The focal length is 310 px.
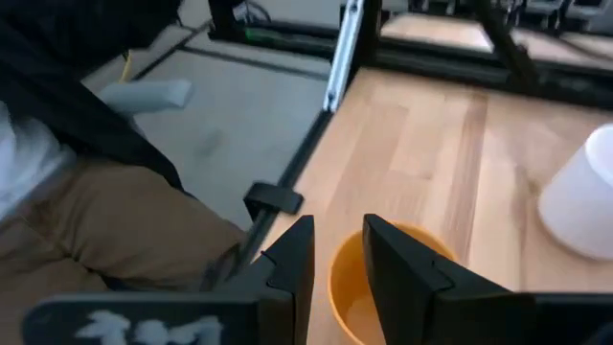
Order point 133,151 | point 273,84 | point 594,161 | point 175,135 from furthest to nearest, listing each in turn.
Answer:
point 273,84
point 175,135
point 133,151
point 594,161

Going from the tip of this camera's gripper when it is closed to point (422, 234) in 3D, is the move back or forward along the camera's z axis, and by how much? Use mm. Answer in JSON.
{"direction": "forward", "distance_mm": 82}

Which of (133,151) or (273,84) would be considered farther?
(273,84)

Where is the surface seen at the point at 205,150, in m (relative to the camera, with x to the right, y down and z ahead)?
(-0.506, -0.110, 1.522)

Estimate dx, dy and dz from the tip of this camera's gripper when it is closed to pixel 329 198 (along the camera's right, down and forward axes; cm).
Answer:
(1.1, 0.9, 22.0)

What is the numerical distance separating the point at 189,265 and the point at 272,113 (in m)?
1.195

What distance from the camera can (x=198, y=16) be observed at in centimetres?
246.1

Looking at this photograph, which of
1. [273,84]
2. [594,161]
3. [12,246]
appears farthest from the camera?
[273,84]

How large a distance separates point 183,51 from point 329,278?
7.676ft

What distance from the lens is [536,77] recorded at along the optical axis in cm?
38.7

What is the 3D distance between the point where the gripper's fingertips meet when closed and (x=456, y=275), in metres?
0.050

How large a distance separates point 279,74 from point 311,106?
374 millimetres

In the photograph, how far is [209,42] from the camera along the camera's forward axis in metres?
2.192

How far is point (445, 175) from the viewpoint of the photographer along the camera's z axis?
338mm

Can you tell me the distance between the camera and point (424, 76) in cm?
44.5

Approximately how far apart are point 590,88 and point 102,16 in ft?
2.339

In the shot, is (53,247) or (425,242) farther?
(53,247)

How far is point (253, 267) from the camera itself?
0.220 feet

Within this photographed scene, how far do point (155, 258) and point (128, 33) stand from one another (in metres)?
0.405

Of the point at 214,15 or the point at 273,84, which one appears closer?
the point at 214,15

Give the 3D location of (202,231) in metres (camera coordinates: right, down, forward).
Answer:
(-0.209, 0.115, 0.610)

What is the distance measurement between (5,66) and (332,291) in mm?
544

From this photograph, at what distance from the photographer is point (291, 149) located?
1488 millimetres

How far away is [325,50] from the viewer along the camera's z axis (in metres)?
0.487

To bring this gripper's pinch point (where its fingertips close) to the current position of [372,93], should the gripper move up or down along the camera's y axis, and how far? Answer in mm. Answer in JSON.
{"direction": "up", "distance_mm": 130}

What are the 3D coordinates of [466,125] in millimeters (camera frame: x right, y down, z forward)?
(197, -60, 383)

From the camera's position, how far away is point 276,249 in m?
0.076
